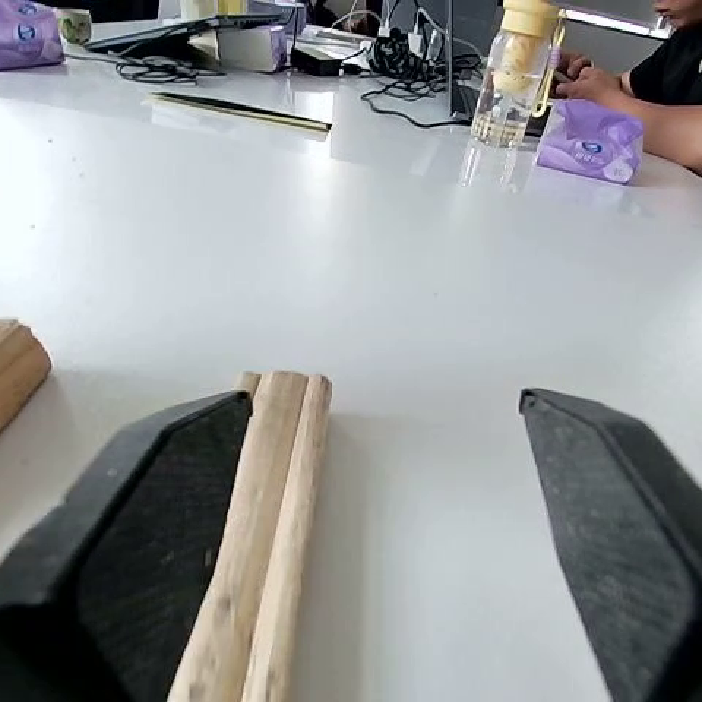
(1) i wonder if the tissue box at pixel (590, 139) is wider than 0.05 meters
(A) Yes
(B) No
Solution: A
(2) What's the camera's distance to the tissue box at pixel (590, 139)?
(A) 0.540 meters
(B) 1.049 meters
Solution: A
